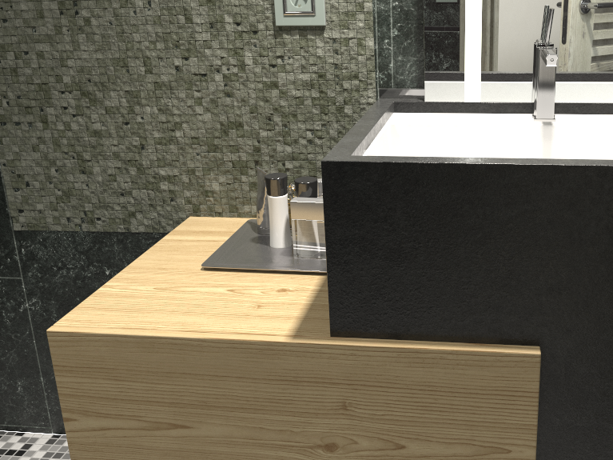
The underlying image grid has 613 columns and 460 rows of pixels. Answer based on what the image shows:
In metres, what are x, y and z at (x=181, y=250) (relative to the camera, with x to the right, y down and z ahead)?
(-0.29, 0.05, 1.71)

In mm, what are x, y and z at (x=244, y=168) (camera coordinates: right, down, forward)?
(-157, -162, 1862)

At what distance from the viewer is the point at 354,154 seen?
1205 mm

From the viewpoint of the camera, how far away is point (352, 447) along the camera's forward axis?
130 cm

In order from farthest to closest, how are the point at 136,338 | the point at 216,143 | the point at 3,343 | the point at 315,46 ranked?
the point at 3,343
the point at 216,143
the point at 315,46
the point at 136,338

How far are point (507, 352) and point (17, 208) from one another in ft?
4.85

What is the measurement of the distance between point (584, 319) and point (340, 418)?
1.55ft

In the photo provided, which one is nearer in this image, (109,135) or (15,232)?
(109,135)

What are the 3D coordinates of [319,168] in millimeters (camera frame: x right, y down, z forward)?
(34, -159, 1812)

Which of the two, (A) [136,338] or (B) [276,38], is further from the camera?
(B) [276,38]

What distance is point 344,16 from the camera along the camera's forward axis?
1.66 meters

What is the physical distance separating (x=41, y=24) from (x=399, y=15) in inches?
36.0

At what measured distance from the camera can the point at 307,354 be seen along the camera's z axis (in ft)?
4.11

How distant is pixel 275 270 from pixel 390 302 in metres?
0.41

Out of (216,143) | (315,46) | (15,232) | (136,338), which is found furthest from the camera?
(15,232)

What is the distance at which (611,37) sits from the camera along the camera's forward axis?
1.48 m

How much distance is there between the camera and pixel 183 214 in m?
1.95

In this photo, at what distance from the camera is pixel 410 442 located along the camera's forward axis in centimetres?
127

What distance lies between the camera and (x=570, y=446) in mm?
1216

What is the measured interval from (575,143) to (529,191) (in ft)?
1.53

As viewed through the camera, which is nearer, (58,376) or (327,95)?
(58,376)

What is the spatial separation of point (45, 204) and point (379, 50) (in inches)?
40.4

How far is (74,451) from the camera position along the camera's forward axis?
4.78ft
